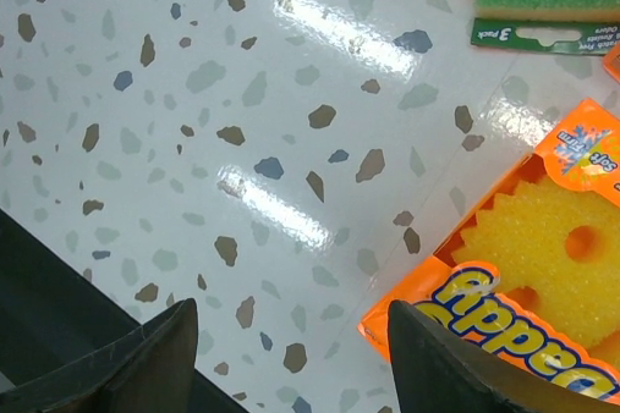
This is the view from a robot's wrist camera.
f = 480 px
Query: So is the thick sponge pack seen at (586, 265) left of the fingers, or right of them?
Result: right
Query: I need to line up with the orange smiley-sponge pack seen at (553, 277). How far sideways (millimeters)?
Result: right by 108 millimeters
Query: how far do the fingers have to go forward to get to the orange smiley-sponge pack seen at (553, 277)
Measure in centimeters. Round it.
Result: 4 centimeters
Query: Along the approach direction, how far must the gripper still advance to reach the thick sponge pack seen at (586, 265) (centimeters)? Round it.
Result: 4 centimeters
